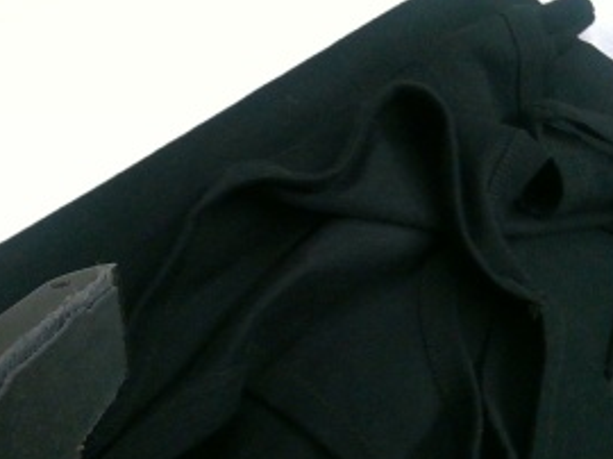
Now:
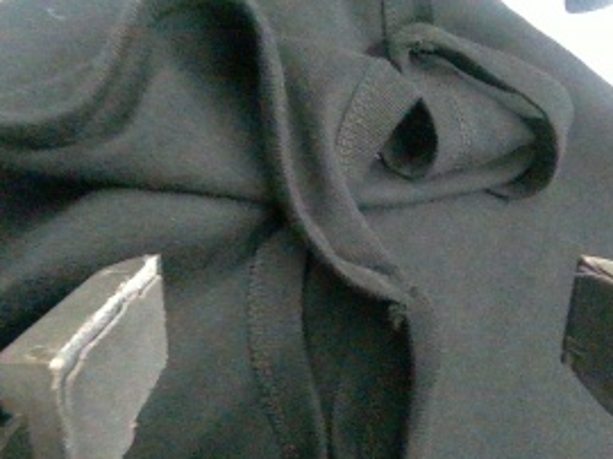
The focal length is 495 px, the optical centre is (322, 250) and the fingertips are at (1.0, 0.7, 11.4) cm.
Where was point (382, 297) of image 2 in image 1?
[524, 298]
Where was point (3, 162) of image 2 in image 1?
[290, 202]
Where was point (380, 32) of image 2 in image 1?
[515, 102]
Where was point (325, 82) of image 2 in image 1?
[482, 148]
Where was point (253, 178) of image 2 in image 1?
[431, 214]
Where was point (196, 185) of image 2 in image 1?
[396, 217]
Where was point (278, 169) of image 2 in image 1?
[451, 208]
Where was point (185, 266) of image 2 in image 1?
[379, 273]
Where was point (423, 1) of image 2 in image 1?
[548, 73]
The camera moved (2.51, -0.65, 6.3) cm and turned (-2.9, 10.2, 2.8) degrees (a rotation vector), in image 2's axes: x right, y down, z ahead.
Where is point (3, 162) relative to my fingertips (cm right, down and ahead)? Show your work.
Match in image 1: (290, 202)
Lens distortion: small
With the camera's turn undone = (290, 202) rotated by (2.9, -10.2, -2.8) degrees = (196, 179)
Parallax in x = 196 - 3 = 193 px
Pixels from centre = 196 - 322 = -126 px
Depth = (focal length × move right - pixels from centre × move ahead) / parallax = (495 × 2.51 - (-126) × 6.3) / 193 = (1242.45 - (-793.8)) / 193 = 2036.25 / 193 = 10.6 cm
Right of the camera = (x - centre x) × depth / focal length = (3 - 322) × 10.6 / 495 = -6.8 cm
Down from the camera = (y - centre y) × depth / focal length = (162 - 250) × 10.6 / 495 = -1.9 cm
Offset = (right, down, depth) - fingertips = (-6.8, -1.9, 10.6) - (1.0, 0.7, 11.4) = (-7.8, -2.6, -0.8) cm
Between the fingers? no
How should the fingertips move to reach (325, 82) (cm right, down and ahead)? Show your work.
Match in image 1: (482, 148)
Lens distortion: small
With the camera's turn undone = (482, 148) rotated by (2.9, -10.2, -2.8) degrees = (385, 121)
Parallax in x = 385 - 325 = 60 px
Pixels from centre = 385 - 322 = 63 px
Depth = (focal length × move right - pixels from centre × move ahead) / parallax = (495 × 2.51 - 63 × 6.3) / 60 = (1242.45 - 396.9) / 60 = 845.55 / 60 = 14.1 cm
Right of the camera = (x - centre x) × depth / focal length = (325 - 322) × 14.1 / 495 = 0.1 cm
Down from the camera = (y - centre y) × depth / focal length = (82 - 250) × 14.1 / 495 = -4.8 cm
Offset = (right, down, depth) - fingertips = (0.1, -4.8, 14.1) - (1.0, 0.7, 11.4) = (-0.9, -5.5, 2.7) cm
Between the fingers? no
